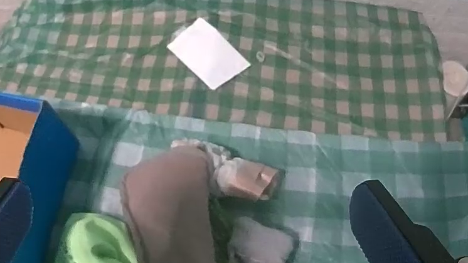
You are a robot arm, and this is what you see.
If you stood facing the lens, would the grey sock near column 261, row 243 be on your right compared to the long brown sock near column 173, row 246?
no
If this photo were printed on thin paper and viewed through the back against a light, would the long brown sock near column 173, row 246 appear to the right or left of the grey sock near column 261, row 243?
right
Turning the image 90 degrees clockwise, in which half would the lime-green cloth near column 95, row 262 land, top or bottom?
top
